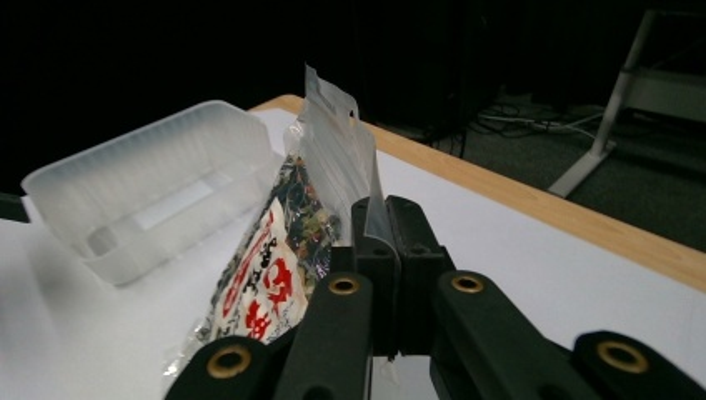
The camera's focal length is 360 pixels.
[request] Taking depth into account, what's the distance between point (422, 150) and point (433, 214)? A rough figure will do.
[reply] Around 0.16 metres
[request] Compare point (433, 214) with point (422, 150): which one is closer to the camera?
[reply] Point (433, 214)
[request] Tell me which of point (528, 279) and point (641, 34) sits nearer to the lens.
[reply] Point (528, 279)
